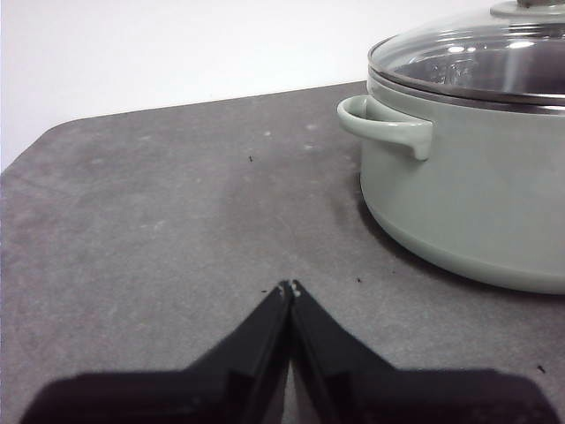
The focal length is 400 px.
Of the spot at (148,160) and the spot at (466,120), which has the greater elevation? It's the spot at (466,120).
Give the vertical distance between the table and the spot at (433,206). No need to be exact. Its height is 67 mm.
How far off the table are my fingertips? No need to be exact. The tips are 120 mm up.
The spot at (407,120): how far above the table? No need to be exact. Its height is 120 mm.
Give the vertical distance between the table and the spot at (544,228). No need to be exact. It's 70 mm up.
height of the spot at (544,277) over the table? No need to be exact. Its height is 34 mm.
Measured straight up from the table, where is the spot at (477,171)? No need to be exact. It's 99 mm up.
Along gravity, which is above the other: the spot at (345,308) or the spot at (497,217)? It's the spot at (497,217).
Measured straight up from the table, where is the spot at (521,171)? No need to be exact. It's 103 mm up.
